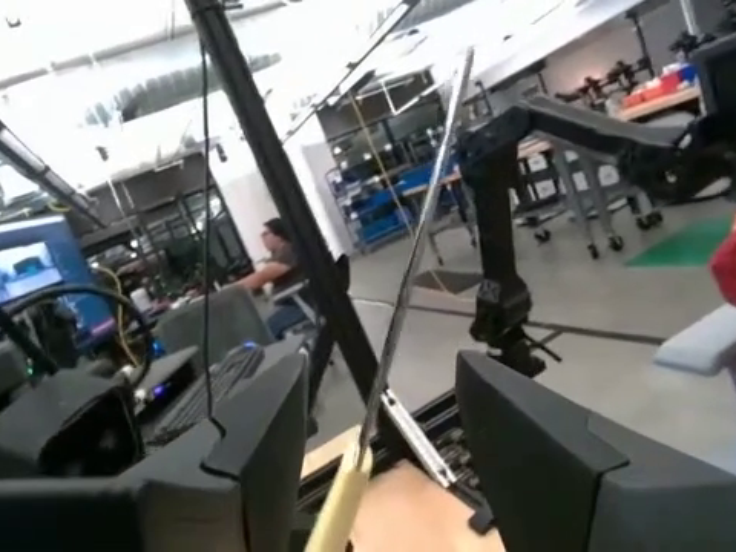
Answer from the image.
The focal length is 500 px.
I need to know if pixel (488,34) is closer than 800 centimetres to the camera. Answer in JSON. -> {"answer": true}
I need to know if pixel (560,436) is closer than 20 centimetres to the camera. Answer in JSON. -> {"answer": true}
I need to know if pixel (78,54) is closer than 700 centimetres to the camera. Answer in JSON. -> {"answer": true}
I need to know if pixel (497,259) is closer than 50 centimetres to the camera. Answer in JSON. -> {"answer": false}
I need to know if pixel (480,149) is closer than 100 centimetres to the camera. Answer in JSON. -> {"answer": true}
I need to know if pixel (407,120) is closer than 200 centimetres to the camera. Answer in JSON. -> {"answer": false}
